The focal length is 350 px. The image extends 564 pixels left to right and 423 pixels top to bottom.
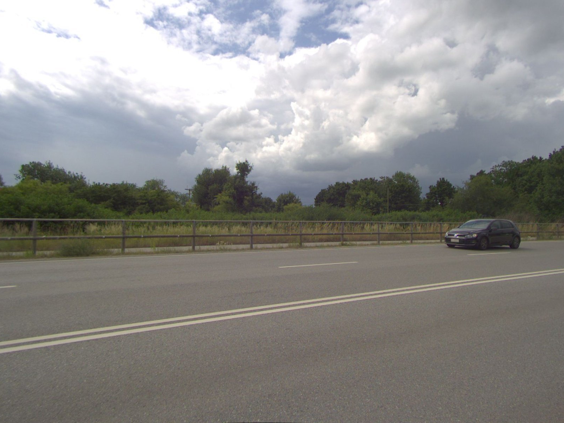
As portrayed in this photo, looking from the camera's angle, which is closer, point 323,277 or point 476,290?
point 476,290

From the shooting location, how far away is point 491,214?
3655 cm

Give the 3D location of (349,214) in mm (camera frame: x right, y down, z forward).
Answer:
(5800, 248, 30333)

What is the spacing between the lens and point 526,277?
867 cm

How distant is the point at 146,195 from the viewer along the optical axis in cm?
3618

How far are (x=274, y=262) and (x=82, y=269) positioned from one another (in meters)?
4.98

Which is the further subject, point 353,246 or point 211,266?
point 353,246

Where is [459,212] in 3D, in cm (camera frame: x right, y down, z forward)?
(1731, 10, 3473)

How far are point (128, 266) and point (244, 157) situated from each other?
3346 centimetres

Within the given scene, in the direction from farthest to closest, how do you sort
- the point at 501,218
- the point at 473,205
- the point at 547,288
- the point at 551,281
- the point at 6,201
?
1. the point at 473,205
2. the point at 501,218
3. the point at 6,201
4. the point at 551,281
5. the point at 547,288

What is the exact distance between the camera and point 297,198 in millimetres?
71447

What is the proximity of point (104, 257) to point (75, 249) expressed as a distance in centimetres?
147

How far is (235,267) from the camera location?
911 centimetres

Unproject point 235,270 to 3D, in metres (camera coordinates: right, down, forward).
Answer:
(-1.16, 1.42, 8.55)

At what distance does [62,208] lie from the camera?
1770cm

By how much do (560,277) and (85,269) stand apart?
11604 mm

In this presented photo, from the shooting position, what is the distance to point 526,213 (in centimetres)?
3753

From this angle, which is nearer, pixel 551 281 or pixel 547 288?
pixel 547 288

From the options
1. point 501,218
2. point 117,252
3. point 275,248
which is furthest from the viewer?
point 501,218

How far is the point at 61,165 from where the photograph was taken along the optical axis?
4370cm

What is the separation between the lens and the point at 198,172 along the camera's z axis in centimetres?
6141

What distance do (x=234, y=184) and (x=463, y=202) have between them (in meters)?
26.8

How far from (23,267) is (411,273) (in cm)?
960
